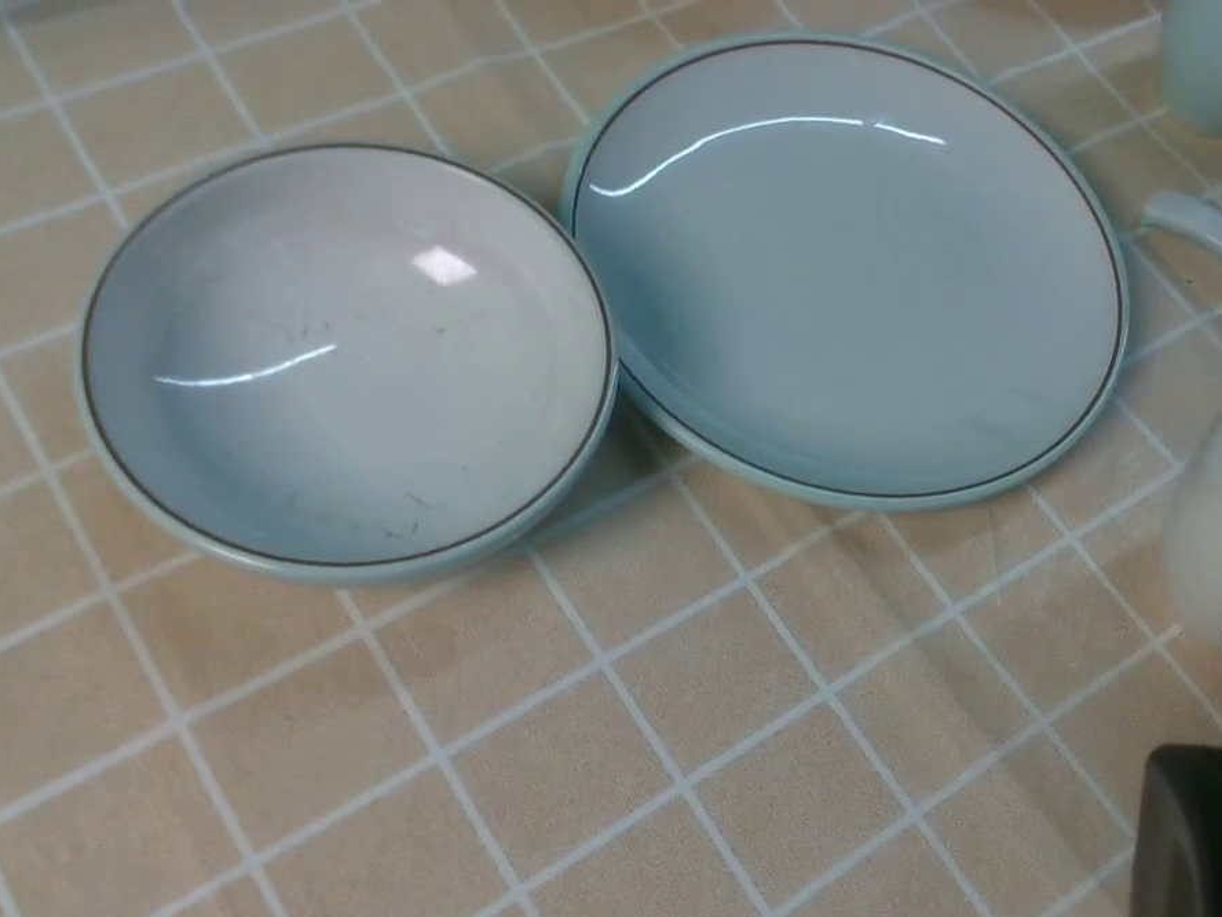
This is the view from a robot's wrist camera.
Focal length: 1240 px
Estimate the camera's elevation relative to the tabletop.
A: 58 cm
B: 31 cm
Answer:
B
